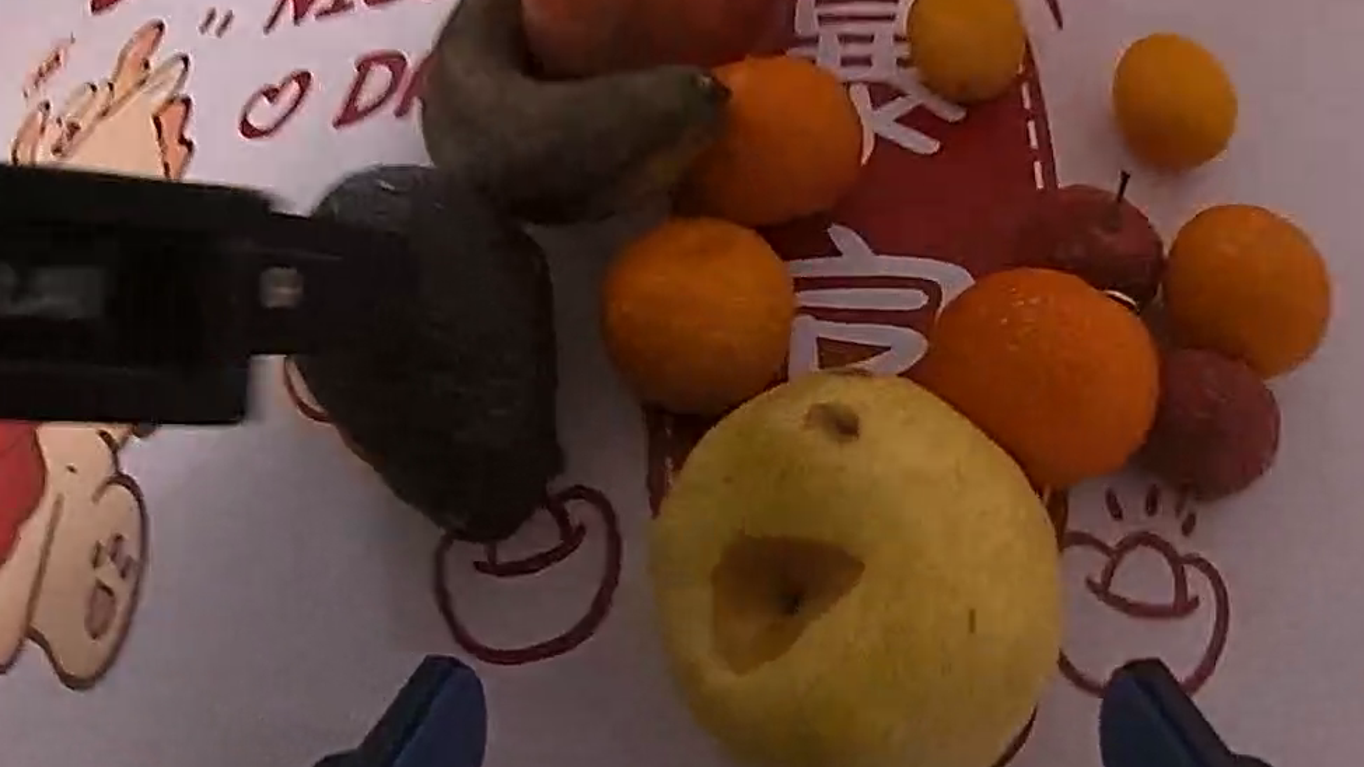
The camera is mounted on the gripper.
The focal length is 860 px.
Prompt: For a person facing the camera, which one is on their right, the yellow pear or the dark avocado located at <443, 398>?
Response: the dark avocado

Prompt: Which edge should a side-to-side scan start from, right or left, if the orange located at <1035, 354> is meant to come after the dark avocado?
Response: left

